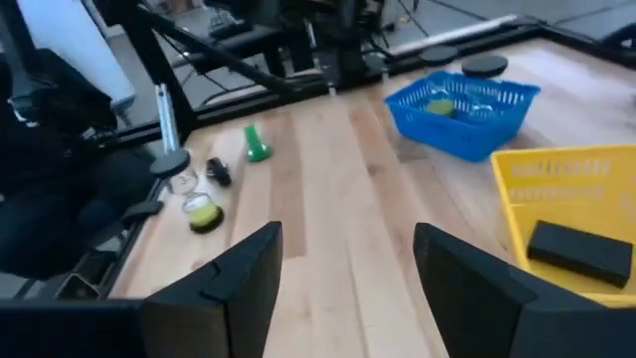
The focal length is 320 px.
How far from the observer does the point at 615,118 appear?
38.7 cm

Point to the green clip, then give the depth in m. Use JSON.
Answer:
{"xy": [256, 145], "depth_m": 0.513}

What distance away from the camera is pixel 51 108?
61.2 centimetres

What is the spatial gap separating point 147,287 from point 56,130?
501 mm

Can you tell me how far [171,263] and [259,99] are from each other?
407mm

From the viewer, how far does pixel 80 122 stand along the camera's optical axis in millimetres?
670

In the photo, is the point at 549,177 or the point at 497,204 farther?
the point at 497,204

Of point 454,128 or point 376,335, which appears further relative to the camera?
point 454,128

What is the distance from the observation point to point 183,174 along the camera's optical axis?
0.36 m

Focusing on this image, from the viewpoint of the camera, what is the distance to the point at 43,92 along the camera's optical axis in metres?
0.60

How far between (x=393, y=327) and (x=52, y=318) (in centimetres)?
25.9

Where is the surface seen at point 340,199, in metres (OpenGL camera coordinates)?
(0.027, -0.021, -0.395)

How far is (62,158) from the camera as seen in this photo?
0.69 metres

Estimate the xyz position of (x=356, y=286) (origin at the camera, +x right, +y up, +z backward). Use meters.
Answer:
(0.035, -0.095, -0.294)

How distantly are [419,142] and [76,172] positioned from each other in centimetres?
70.3

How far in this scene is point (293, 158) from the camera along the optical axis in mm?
497

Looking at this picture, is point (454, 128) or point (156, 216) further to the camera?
point (156, 216)

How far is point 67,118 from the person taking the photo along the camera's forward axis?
645 millimetres
